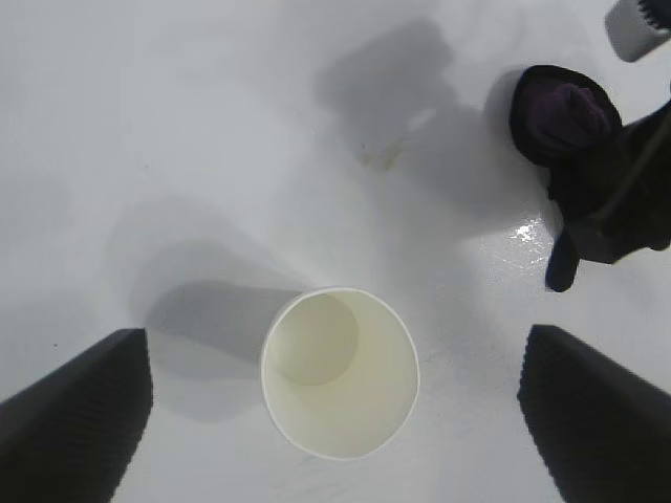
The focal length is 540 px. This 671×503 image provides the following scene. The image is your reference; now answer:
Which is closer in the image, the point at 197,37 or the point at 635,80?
the point at 197,37

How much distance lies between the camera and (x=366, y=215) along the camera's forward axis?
0.299 meters

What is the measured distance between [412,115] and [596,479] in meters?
0.234

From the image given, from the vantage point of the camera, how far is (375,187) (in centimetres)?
29.9

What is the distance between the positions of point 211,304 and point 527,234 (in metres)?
0.187

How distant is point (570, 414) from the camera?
0.102 m

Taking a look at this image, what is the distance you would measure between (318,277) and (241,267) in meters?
0.042

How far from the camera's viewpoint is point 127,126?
267 mm

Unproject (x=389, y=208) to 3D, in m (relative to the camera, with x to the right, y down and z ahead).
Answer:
(0.028, -0.017, 0.301)

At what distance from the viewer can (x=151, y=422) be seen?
11.00 inches

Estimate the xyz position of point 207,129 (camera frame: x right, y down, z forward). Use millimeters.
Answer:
(-68, -56, 276)

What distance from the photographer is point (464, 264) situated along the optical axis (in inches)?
12.31

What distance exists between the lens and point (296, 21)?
0.282 m

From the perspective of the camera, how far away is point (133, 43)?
0.863 feet

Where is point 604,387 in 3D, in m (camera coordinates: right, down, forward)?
(0.045, 0.025, 0.091)

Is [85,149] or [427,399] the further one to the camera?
[427,399]

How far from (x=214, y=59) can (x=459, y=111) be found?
137mm

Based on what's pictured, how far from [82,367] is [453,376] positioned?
25.2 centimetres

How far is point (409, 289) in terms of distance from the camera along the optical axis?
1.008 ft

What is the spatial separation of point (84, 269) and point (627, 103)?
12.76 inches
